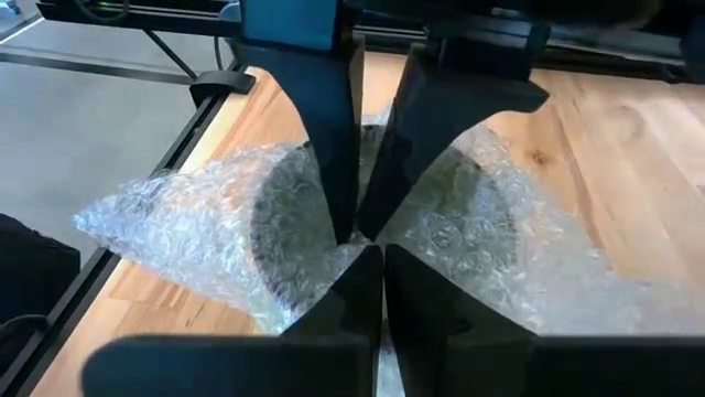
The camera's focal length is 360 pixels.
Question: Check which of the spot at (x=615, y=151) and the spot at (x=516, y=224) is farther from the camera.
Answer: The spot at (x=615, y=151) sits farther back.

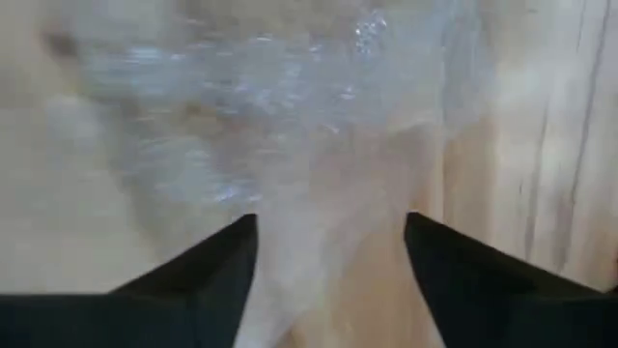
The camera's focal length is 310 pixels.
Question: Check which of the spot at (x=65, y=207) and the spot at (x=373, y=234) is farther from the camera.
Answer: The spot at (x=373, y=234) sits farther back.

